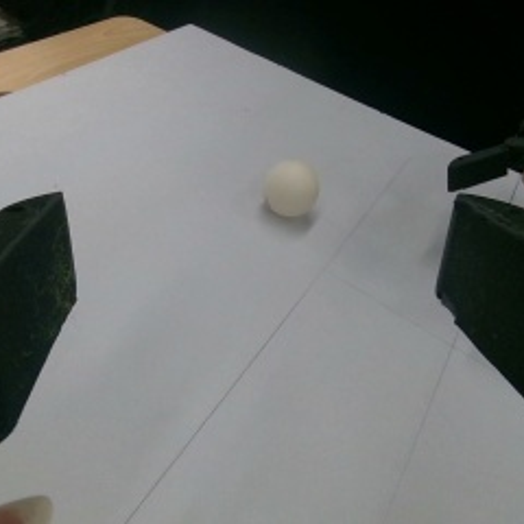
In reality, the ball at [289, 191] is 39 mm wide.
